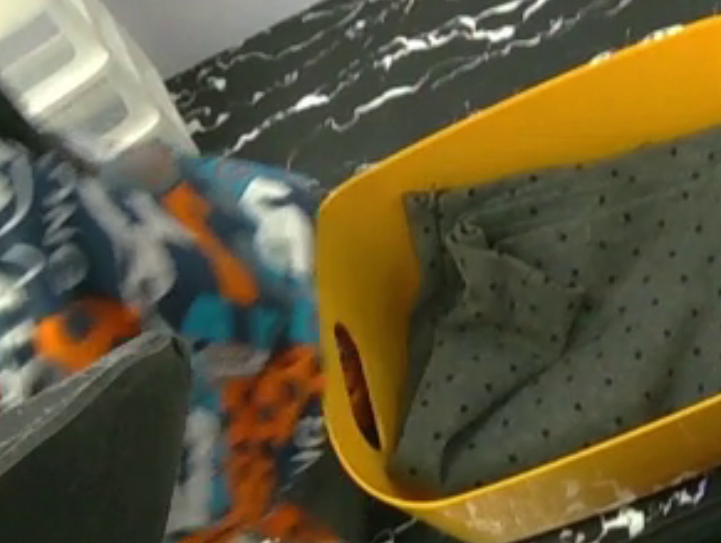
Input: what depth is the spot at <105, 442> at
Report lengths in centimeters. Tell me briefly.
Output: Its depth is about 12.0 cm.
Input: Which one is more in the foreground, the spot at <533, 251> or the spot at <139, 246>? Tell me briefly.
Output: The spot at <139, 246> is the nearer one.
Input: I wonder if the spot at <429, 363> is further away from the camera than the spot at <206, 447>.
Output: yes
